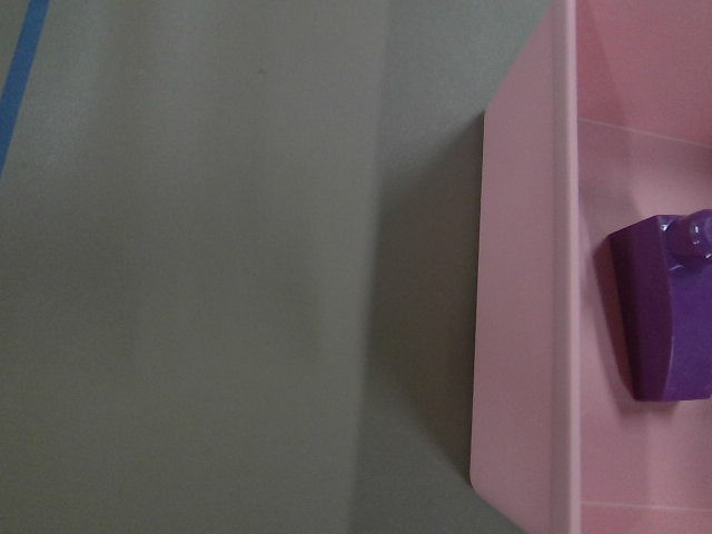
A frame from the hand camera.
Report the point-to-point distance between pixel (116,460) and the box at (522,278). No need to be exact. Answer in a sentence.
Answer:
The Euclidean distance from pixel (116,460) to the box at (522,278) measures 20 cm.
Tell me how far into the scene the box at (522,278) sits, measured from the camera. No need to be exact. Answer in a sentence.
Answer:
The box at (522,278) has a depth from the camera of 22 cm.
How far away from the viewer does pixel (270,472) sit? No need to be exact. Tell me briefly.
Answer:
The camera sees pixel (270,472) at a depth of 25 cm.
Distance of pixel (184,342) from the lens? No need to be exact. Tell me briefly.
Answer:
The range from the camera to pixel (184,342) is 25 cm.
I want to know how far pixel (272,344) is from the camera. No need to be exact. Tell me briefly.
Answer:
The distance from the camera to pixel (272,344) is 26 cm.
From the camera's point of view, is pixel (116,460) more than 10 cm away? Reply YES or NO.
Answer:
YES.
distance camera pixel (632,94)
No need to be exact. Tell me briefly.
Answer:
The camera's distance to pixel (632,94) comes out to 30 cm.
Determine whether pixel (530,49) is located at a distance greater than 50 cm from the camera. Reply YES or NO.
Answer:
NO.
